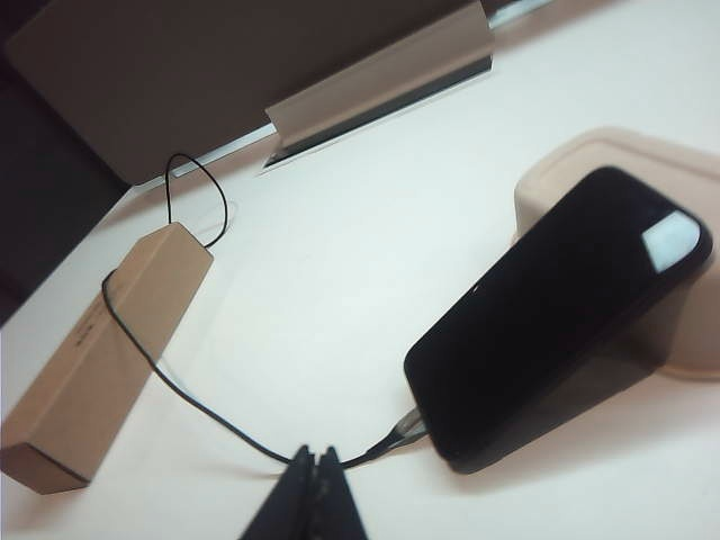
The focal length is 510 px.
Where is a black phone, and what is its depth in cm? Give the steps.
Position in the image: (503, 370)
Endpoints: (436, 450), (683, 209)
Size in the image = √((683 − 436)² + (450 − 209)²) = 345 px
Actual size ≈ 16.3 cm
Distance from the camera = focal length × actual size / size in the image = 510 × 16.3 / 345 = 24.1 cm
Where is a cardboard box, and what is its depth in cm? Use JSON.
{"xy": [61, 428], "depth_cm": 41.7}
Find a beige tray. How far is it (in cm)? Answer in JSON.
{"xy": [676, 334], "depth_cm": 23.8}
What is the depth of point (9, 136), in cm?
171.2
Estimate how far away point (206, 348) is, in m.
0.492
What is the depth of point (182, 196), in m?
0.927
